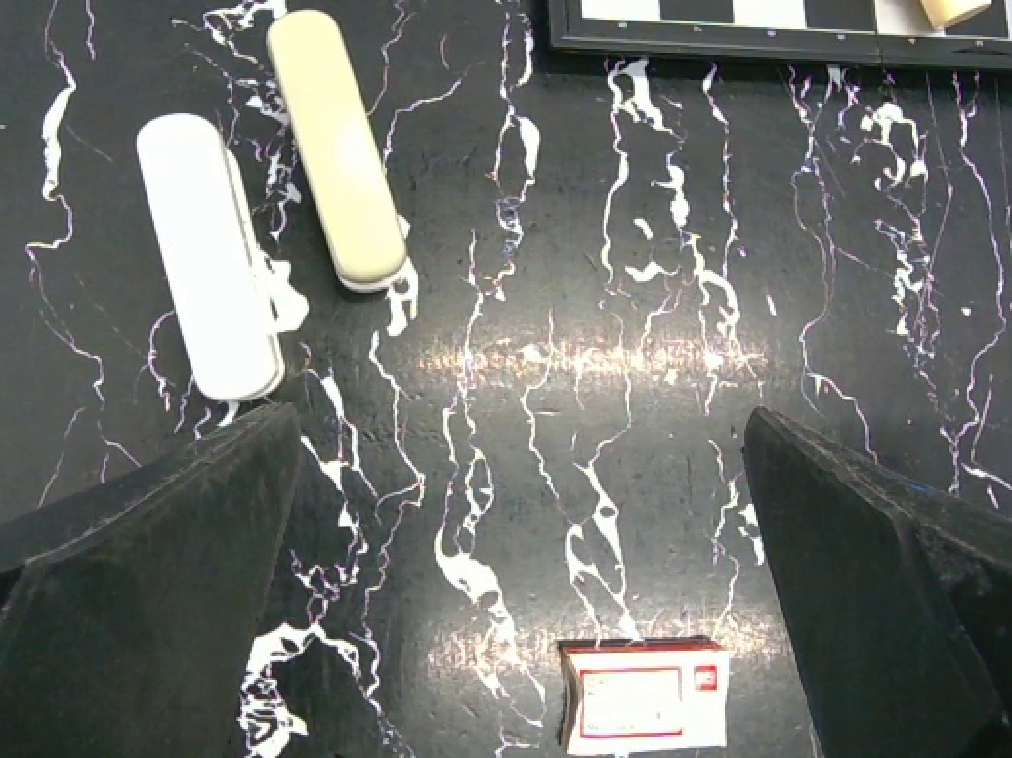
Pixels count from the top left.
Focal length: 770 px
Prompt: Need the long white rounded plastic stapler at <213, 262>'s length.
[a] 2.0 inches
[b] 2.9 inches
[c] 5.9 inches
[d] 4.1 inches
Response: d

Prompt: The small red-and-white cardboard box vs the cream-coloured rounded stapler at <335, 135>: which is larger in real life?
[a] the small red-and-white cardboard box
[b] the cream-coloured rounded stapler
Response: b

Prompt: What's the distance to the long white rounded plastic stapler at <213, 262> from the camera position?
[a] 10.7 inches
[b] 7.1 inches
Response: a

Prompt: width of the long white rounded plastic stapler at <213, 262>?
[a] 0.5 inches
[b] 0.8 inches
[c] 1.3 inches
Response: c

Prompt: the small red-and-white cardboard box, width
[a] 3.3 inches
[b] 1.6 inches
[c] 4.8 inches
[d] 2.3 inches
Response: b

